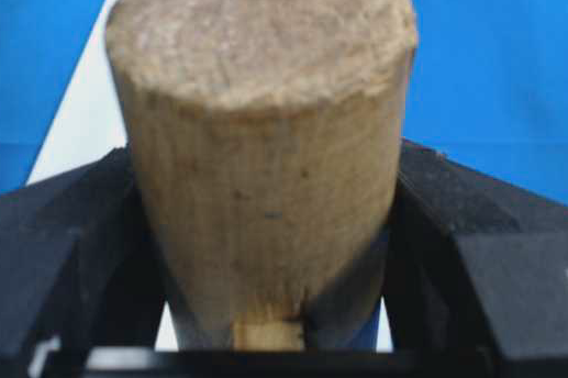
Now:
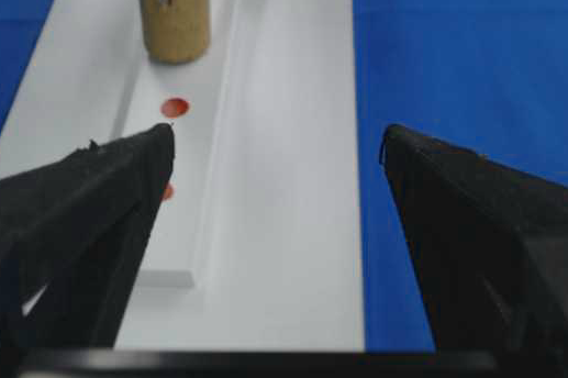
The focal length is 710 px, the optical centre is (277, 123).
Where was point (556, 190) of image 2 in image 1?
on the gripper
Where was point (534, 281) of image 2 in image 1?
on the gripper
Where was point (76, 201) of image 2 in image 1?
on the gripper
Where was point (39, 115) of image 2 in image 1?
hidden
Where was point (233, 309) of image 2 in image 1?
out of view
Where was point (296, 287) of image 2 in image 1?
out of view
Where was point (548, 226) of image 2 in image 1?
on the gripper
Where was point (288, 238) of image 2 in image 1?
out of view
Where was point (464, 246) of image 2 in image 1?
on the gripper
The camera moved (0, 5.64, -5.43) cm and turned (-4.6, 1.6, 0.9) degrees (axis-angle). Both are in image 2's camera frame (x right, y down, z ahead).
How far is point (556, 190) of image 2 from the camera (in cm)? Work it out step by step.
In image 1: it moves with the camera, so can't triangulate
Depth ≈ 11.4 cm
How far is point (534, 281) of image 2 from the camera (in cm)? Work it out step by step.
In image 1: it moves with the camera, so can't triangulate
Depth ≈ 9.1 cm
